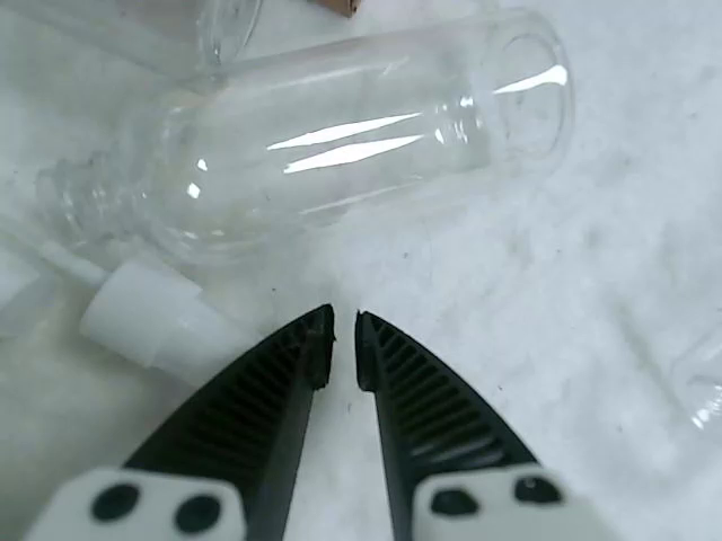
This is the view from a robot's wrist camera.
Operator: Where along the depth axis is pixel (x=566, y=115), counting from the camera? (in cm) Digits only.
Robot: 17.0
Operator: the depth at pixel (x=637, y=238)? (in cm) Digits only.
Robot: 16.7
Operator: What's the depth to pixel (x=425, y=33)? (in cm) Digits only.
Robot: 16.7
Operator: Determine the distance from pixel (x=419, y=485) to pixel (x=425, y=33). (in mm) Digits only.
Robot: 141
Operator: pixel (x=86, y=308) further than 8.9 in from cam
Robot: No
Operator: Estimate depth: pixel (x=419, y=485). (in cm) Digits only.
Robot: 8.2
